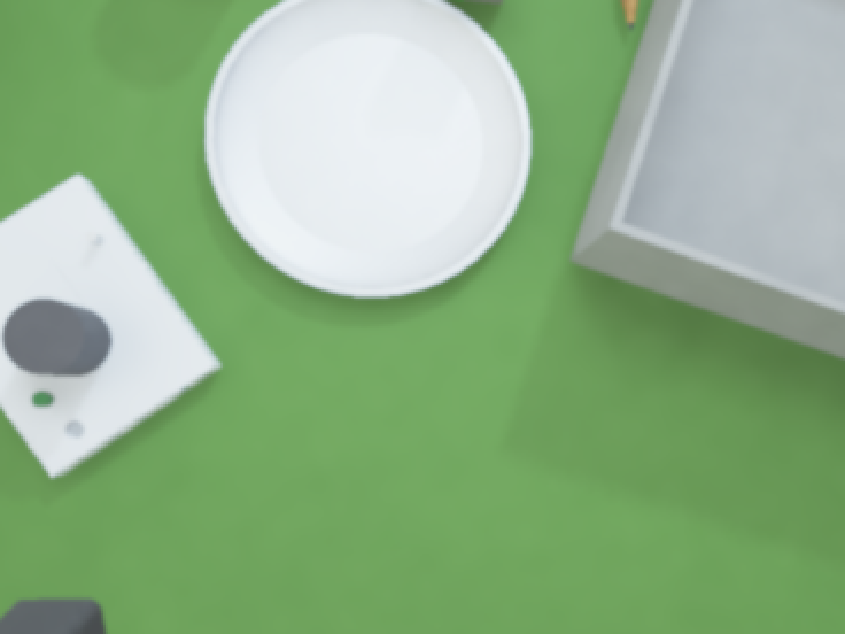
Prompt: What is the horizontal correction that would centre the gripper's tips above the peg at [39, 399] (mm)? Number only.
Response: 184

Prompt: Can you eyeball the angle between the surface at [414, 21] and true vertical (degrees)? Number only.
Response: 69

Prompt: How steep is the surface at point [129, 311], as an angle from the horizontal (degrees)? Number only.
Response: 0

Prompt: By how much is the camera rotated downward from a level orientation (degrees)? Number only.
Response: 84

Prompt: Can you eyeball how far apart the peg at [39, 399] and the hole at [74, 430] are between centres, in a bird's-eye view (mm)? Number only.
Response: 20

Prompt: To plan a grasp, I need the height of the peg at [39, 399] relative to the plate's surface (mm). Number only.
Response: 6

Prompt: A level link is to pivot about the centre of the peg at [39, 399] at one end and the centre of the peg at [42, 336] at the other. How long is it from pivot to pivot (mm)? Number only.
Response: 31

